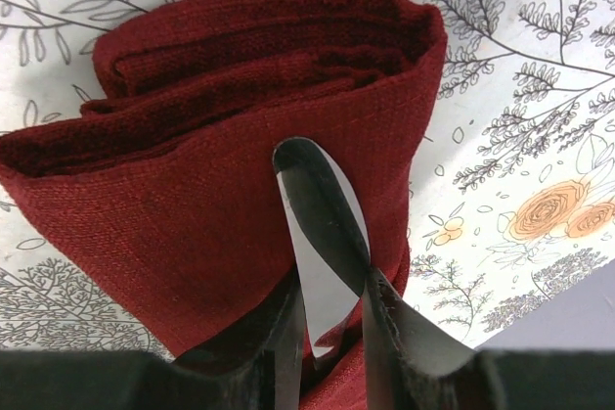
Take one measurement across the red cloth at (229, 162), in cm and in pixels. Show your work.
Real span ≈ 9.4 cm
Opposite edges: (29, 220), (433, 104)
Span in pixels = sqrt((433 - 29)^2 + (220 - 104)^2) = 420 px
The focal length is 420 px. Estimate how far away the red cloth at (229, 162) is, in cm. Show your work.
Distance = focal length * real span / span in pixels = 420 * 9.4 / 420 = 9.4 cm
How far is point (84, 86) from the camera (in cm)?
9.1
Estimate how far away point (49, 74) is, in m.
0.087
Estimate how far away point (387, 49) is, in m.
0.095
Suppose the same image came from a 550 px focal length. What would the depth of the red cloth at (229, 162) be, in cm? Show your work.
Distance = focal length * real span / span in pixels = 550 * 9.4 / 420 = 12.3 cm
